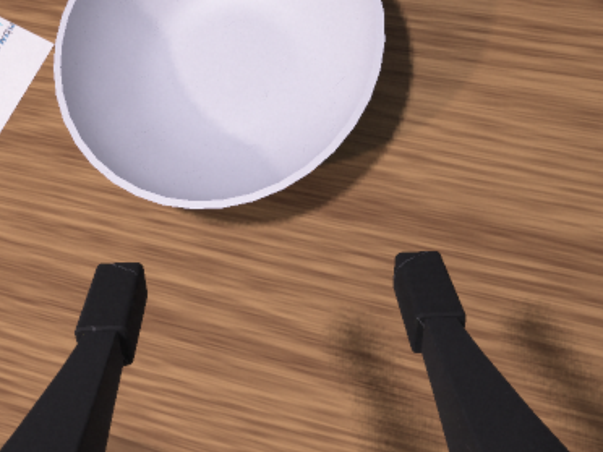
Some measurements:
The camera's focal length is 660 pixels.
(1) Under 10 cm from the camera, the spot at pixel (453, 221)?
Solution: No
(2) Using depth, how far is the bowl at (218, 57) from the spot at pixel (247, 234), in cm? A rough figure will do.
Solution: Somewhere around 8 cm.
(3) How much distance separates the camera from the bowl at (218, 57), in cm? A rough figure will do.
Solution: Roughly 29 cm.
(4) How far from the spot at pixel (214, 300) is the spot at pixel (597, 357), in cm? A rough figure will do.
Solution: Approximately 15 cm.
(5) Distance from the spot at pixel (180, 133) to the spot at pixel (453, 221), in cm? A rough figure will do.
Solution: Around 12 cm.
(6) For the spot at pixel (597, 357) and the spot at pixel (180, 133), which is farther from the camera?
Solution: My answer is the spot at pixel (180, 133).
